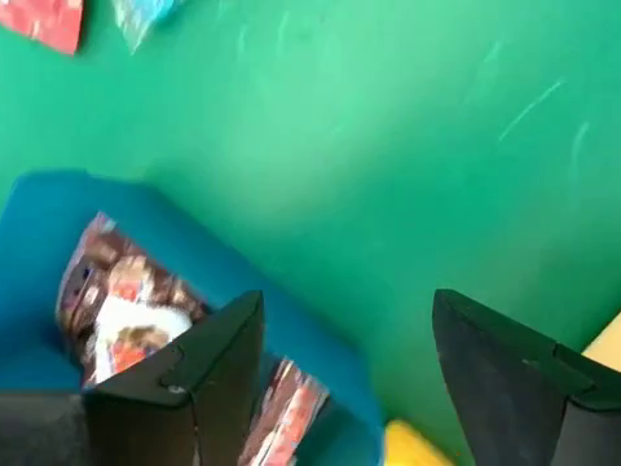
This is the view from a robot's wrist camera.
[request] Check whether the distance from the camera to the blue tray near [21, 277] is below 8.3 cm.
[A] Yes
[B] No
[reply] [B]
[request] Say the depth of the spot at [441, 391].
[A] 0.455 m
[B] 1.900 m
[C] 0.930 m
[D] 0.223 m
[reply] [D]
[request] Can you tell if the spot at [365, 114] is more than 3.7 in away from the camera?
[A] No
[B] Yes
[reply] [B]
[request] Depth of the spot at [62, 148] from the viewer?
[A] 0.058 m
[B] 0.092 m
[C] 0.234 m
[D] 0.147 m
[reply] [C]
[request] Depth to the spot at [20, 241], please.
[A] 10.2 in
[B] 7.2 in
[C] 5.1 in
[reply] [B]
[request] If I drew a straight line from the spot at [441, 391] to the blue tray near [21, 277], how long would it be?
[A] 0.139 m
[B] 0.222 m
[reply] [B]
